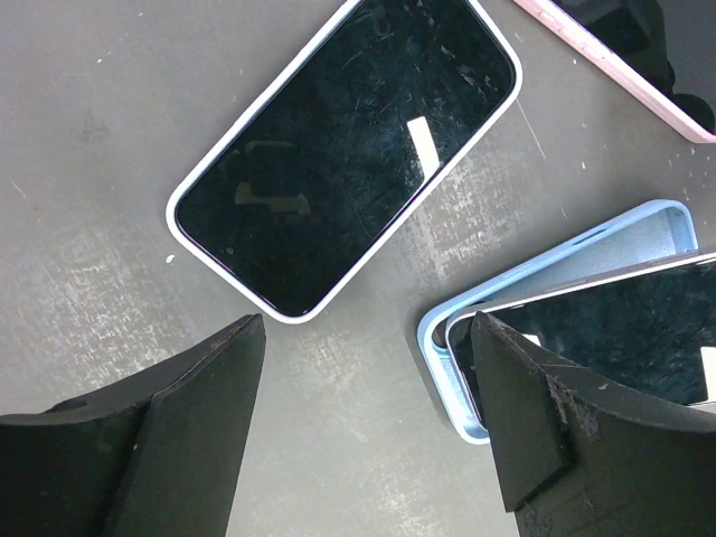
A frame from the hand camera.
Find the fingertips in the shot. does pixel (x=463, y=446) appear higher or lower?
In the shot, pixel (x=463, y=446) appears lower than the fingertips.

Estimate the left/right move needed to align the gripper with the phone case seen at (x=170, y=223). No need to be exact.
3 inches to the left, roughly.

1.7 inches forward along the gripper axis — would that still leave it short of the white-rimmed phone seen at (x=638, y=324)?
nope

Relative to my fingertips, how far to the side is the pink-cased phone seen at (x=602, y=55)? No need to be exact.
4 inches to the right to line up with the pink-cased phone seen at (x=602, y=55).

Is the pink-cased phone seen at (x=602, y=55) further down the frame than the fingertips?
Nope.

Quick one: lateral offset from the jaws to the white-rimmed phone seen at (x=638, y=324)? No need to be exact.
5 inches to the right, more or less.

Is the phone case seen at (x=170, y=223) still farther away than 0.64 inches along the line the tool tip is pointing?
yep

